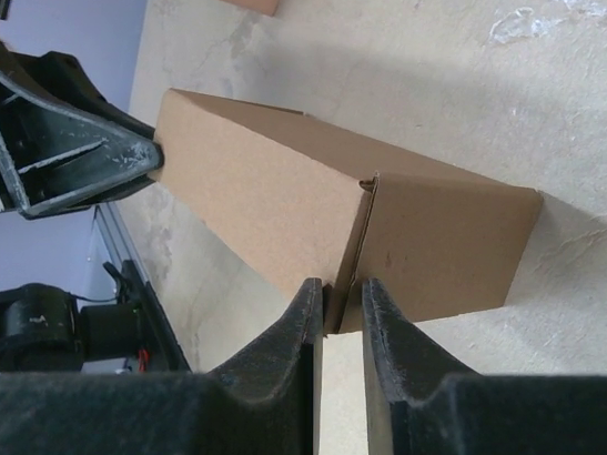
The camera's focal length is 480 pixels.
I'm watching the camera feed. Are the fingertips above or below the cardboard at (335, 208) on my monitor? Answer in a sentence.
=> The fingertips appear below the cardboard at (335, 208) in the photo.
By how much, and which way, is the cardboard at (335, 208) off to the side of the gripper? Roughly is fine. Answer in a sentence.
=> Measured left/right from the fingertips, the cardboard at (335, 208) sits 3 mm to the left.
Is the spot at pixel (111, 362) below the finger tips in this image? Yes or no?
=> Yes.
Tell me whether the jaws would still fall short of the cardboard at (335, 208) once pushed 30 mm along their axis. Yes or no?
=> No
